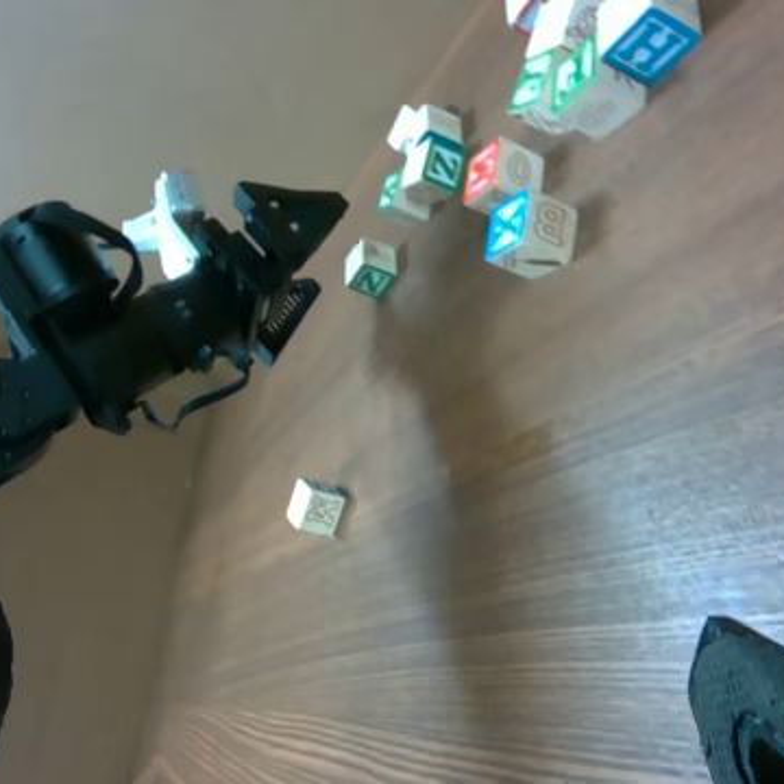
please estimate depth for the pale cube at (599, 99)
Use mm.
Answer: 317 millimeters
If the gripper were to line up with the horse cube at (501, 173), would it shift left or right?
Answer: right
in the cam frame, jaws up or down toward the horse cube at (501, 173)
Answer: up
You're trying to reach the blue-faced cube at (530, 238). Move left or right?
Answer: right
how much sideways and how much vertical for the gripper to target the pale cube at (599, 99)
Use mm.
Answer: right by 110 millimeters / up by 59 millimeters
